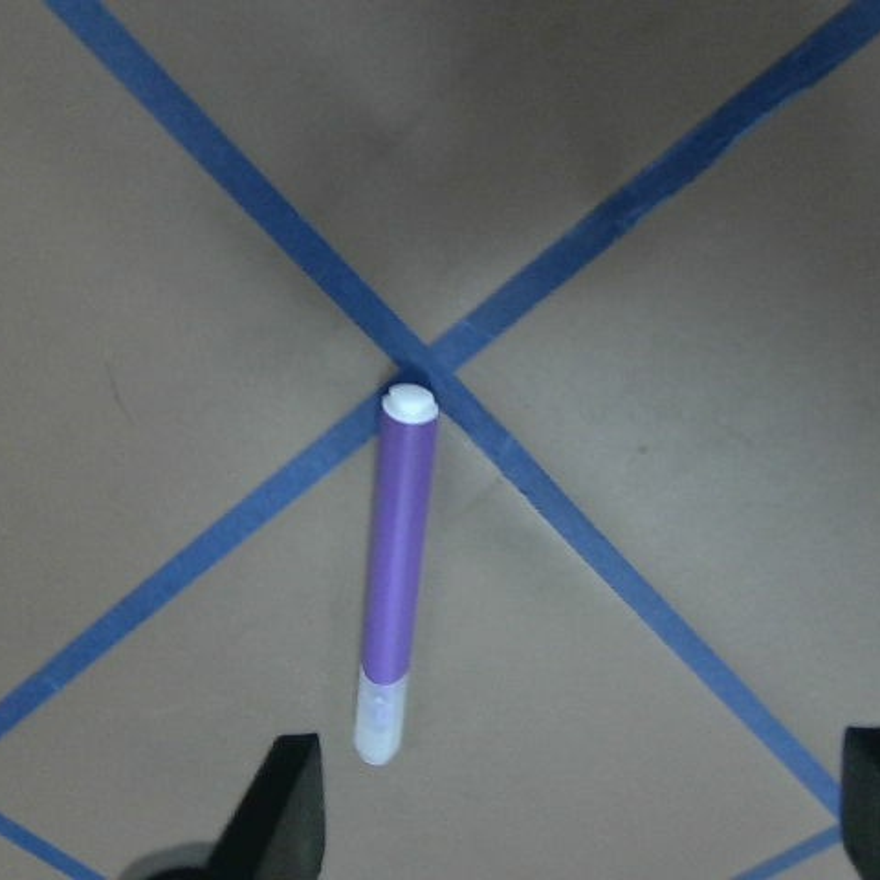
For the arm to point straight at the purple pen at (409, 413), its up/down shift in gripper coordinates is 6 centimetres up.
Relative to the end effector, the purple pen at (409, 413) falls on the left.
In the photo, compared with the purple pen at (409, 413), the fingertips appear lower.
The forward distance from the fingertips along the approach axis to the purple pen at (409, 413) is 7 centimetres.
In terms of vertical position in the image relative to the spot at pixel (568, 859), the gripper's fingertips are further up.
